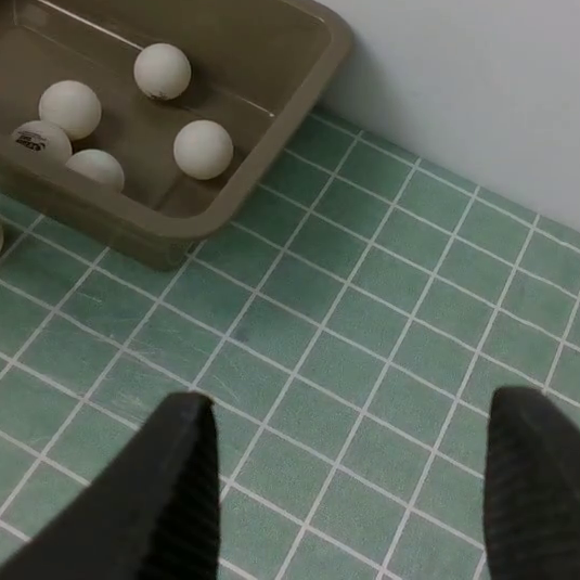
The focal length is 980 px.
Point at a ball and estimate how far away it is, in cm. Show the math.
Position in the image: (202, 147)
Endpoints: (203, 120), (203, 180)
Size in pixels = 180 - 120 = 60 px
Actual size: about 3.9 cm
Distance = focal length * actual size / size in pixels = 980 * 3.9 / 60 = 63.7 cm
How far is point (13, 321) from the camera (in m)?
0.58
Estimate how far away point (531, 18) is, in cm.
60.9
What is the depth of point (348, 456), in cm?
57.2
